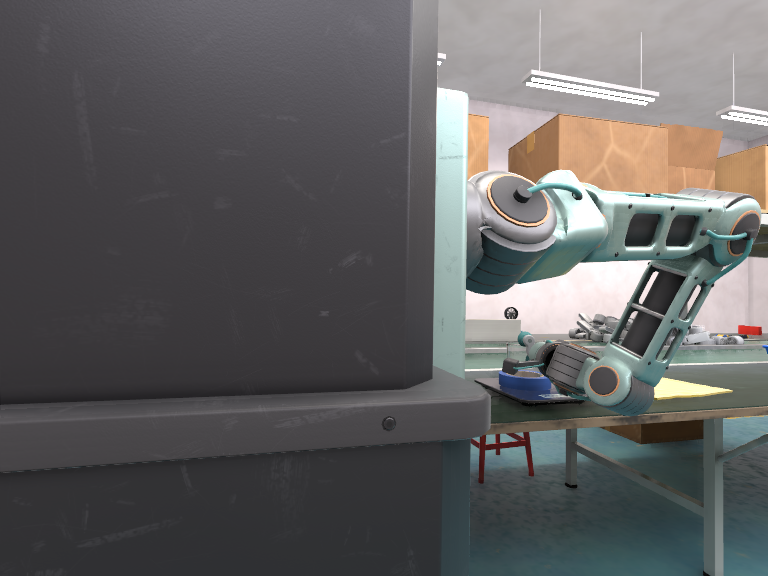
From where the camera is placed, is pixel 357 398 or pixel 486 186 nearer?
pixel 357 398

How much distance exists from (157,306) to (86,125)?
0.066m

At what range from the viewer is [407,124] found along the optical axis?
0.556 feet

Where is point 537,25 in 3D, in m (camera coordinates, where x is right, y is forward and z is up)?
(1.302, 3.470, 2.227)

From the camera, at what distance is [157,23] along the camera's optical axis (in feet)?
0.482

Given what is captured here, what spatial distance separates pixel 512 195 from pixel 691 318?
38.5 centimetres

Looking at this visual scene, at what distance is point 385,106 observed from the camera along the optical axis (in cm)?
16.7

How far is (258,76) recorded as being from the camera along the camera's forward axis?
155 millimetres

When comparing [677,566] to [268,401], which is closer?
[268,401]

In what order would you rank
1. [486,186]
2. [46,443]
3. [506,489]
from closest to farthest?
1. [46,443]
2. [486,186]
3. [506,489]

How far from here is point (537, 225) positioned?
1.233ft

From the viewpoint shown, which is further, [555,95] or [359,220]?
[555,95]

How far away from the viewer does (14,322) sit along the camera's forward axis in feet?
0.440

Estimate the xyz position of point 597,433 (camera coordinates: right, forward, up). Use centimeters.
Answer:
(156.6, 300.0, -106.7)

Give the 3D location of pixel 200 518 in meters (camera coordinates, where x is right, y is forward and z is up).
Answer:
(-0.059, 0.133, -0.075)

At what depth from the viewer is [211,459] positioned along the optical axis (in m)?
0.134

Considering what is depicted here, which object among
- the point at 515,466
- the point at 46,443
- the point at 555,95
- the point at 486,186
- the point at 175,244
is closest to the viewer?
the point at 46,443

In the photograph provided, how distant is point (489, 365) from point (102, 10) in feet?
4.320

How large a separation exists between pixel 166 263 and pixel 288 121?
0.229 ft

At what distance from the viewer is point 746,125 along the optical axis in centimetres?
531.8

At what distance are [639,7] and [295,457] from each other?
4357 millimetres

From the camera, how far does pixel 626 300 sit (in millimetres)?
5256

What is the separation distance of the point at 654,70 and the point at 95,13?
17.358 ft
